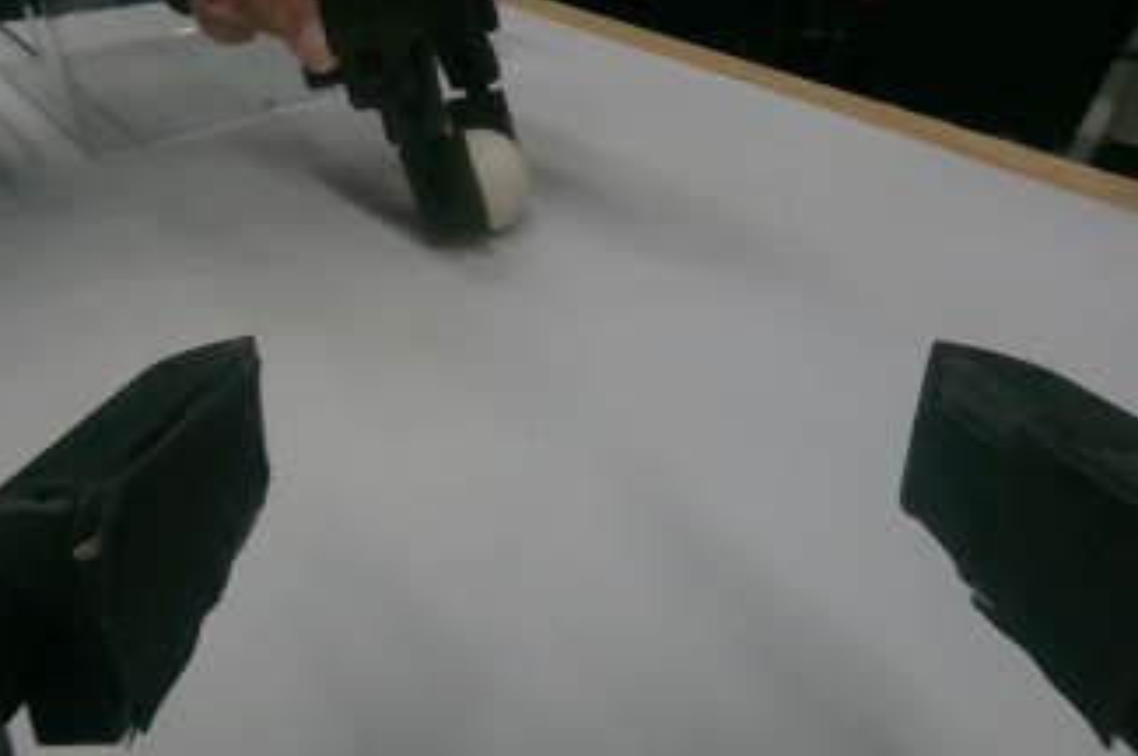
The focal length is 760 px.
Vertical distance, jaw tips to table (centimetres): 8.2
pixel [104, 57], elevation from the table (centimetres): 4.4
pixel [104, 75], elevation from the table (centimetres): 3.7
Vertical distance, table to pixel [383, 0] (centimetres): 9.4
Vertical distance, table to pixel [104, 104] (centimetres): 2.4
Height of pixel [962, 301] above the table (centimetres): 0.0
